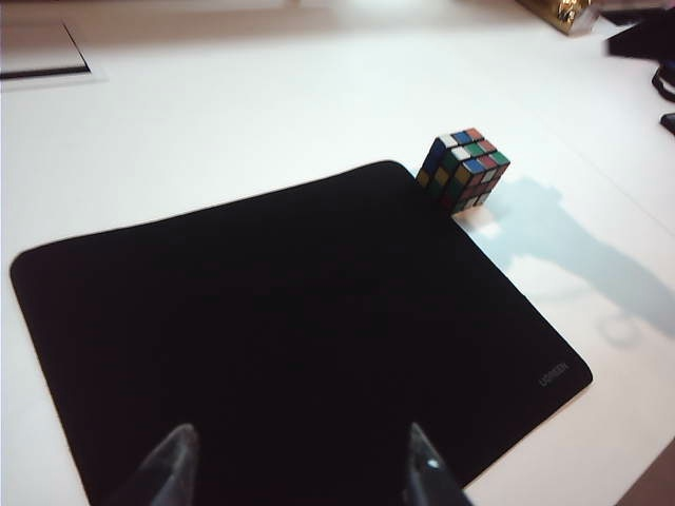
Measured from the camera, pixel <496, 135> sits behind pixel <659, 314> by 13.5 centimetres.
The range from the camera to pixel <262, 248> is 39.7 centimetres.
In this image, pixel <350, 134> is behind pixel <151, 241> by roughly 16.1 centimetres.
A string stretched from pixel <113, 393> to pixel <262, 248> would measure 15.4 centimetres.
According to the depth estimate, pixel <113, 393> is 29.6 centimetres from the camera.
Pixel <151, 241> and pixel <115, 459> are 16.2 centimetres apart.
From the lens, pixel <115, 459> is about 27.4 centimetres away.
